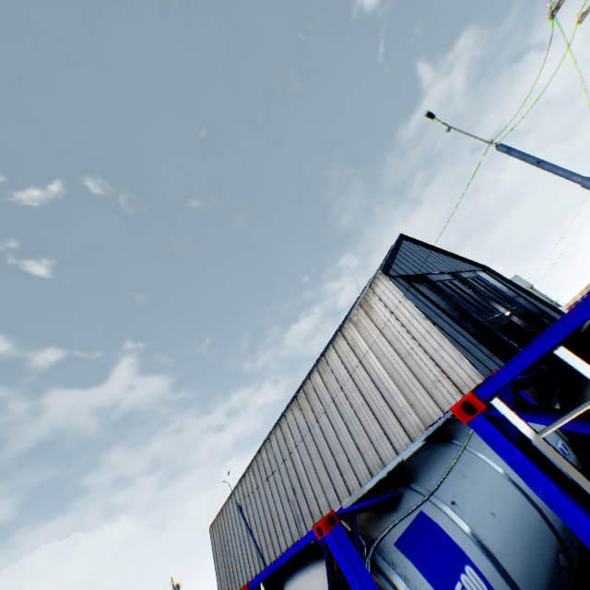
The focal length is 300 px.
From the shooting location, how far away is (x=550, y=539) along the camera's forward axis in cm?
442

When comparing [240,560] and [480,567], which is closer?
[480,567]

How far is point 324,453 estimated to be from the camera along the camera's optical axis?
2320 centimetres

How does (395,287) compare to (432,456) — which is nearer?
(432,456)

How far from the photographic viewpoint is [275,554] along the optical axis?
92.2 feet

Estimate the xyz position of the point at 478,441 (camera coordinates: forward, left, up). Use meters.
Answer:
(5.64, -3.52, -2.80)

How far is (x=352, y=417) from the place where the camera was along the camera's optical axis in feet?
68.4

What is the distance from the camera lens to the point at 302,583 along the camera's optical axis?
3883 millimetres

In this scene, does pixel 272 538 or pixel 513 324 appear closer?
pixel 513 324

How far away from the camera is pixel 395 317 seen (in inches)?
720

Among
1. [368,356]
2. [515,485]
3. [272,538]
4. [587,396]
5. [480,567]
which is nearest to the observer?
[587,396]

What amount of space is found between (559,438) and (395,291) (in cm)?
1239

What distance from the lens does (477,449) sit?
5418 mm

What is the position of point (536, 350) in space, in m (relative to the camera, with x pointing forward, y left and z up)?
(1.77, -1.45, -0.34)

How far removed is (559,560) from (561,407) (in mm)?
4434

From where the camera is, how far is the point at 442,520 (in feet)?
13.1

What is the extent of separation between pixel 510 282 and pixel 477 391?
39730 millimetres

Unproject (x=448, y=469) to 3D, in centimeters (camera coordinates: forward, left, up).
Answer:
(484, -252, -286)

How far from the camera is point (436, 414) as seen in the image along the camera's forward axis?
15.7 metres

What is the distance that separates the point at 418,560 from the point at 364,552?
65cm

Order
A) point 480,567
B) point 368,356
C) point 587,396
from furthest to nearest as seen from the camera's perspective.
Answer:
1. point 368,356
2. point 480,567
3. point 587,396

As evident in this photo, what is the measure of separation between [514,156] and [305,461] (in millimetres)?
25141

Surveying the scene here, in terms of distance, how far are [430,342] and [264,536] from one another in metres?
28.0
